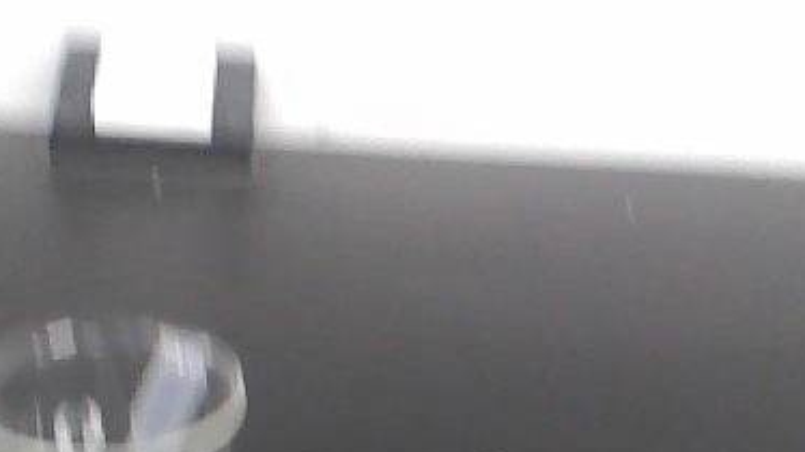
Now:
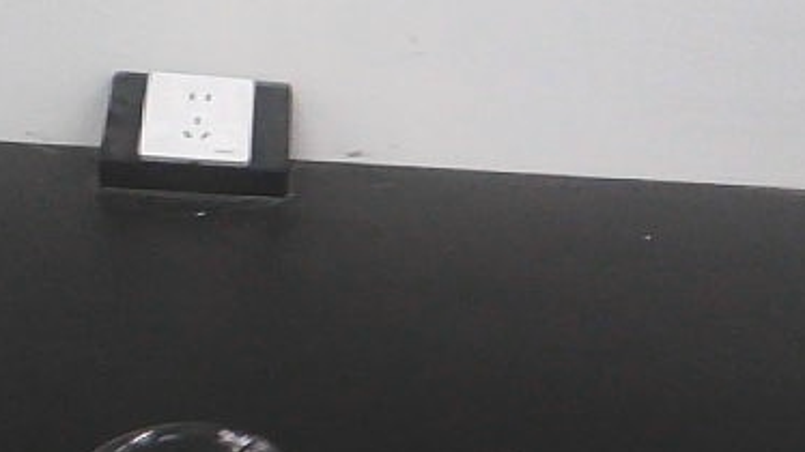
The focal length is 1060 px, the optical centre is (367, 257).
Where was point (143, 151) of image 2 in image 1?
[95, 123]
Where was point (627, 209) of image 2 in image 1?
[607, 192]
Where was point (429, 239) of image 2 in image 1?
[400, 214]
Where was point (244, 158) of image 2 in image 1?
[205, 134]
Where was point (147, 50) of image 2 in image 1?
[104, 23]
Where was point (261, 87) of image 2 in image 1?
[223, 65]
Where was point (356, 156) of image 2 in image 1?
[324, 139]
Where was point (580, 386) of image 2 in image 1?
[561, 347]
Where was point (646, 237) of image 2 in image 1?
[628, 216]
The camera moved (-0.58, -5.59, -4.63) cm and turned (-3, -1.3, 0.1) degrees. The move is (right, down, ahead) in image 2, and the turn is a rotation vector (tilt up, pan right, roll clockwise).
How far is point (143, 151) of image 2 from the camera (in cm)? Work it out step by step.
In image 1: (95, 123)
Lens distortion: small
Without the rotation = (95, 123) rotated by (3, 1.3, -0.1) degrees = (118, 68)
Disparity in y = 68 - 151 = -83 px
Pixels from centre = 68 - 257 = -189 px
Depth = (focal length * move down - pixels from centre * move ahead) / disparity = (1060 * (-5.59) - (-189) * (-4.63)) / (-83) = (-5925.4 - 875.07) / (-83) = -6800.47 / (-83) = 81.9 cm
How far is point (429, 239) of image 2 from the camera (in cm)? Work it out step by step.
In image 1: (400, 214)
Lens distortion: small
Without the rotation = (400, 214) rotated by (3, 1.3, -0.1) degrees = (424, 158)
Disparity in y = 158 - 239 = -81 px
Pixels from centre = 158 - 257 = -99 px
Depth = (focal length * move down - pixels from centre * move ahead) / disparity = (1060 * (-5.59) - (-99) * (-4.63)) / (-81) = (-5925.4 - 458.37) / (-81) = -6383.77 / (-81) = 78.8 cm
